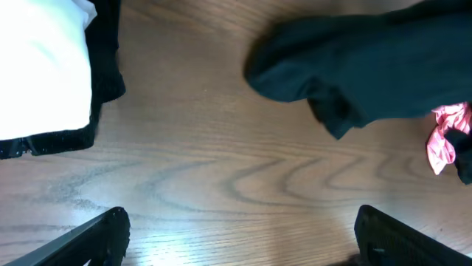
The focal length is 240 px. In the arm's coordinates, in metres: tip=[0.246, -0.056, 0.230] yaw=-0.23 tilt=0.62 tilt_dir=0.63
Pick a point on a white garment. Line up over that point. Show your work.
White garment: pixel (45, 63)
Spot straight below the gripper: (158, 158)
Offset right in the picture: about -0.097 m
Offset up in the picture: about 0.086 m
Picture right, in the arm's axes = (cos(yaw), sin(yaw)) = (cos(-0.23), sin(-0.23)) = (0.974, -0.228)
Picture up, in the arm's axes = (-sin(yaw), cos(yaw)) = (0.228, 0.974)
Move = offset right * picture right + offset up * picture up = -0.097 * (0.974, -0.228) + 0.086 * (0.228, 0.974) = (-0.075, 0.106) m
Goal = tip + move = (0.246, -0.056) + (-0.075, 0.106) = (0.171, 0.050) m
Distance to move = sqrt((-0.075)^2 + 0.106^2) = 0.130 m
Lined up to begin with (within 0.02 m)? 0.130 >= 0.02, so no
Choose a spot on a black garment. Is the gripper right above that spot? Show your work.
Black garment: pixel (48, 143)
Spot straight below the gripper: (158, 158)
Offset right in the picture: about -0.115 m
Offset up in the picture: about 0.020 m
Picture right, in the arm's axes = (cos(yaw), sin(yaw)) = (cos(-0.23), sin(-0.23)) = (0.974, -0.228)
Picture up, in the arm's axes = (-sin(yaw), cos(yaw)) = (0.228, 0.974)
Move = offset right * picture right + offset up * picture up = -0.115 * (0.974, -0.228) + 0.020 * (0.228, 0.974) = (-0.107, 0.046) m
Goal = tip + move = (0.246, -0.056) + (-0.107, 0.046) = (0.139, -0.010) m
Distance to move = sqrt((-0.107)^2 + 0.046^2) = 0.116 m
Lined up (within 0.02 m)? 0.116 >= 0.02, so no
